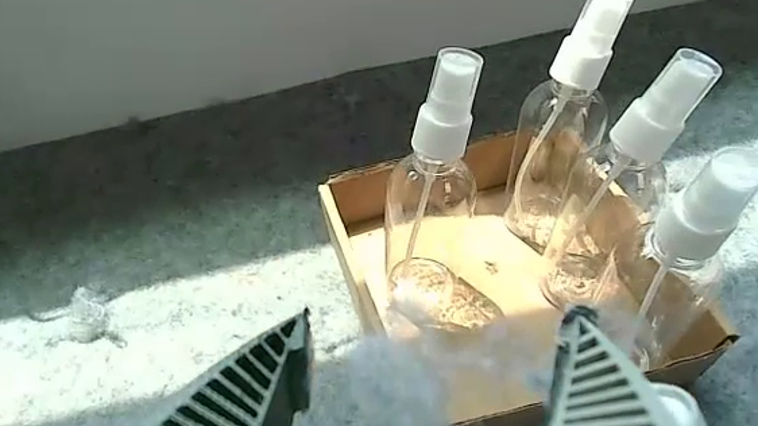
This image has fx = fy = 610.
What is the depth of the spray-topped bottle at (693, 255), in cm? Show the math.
Real size ≈ 3.5 cm
Endpoints: (652, 223), (722, 278)
Apparent size = √((722 − 652)² + (278 − 223)²) = 89 px
Depth = focal length × real size ÷ apparent size = 610 × 3.5 ÷ 89 = 24.0 cm
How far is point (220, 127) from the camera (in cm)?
43.7
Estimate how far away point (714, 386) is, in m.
0.295
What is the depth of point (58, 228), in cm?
38.9
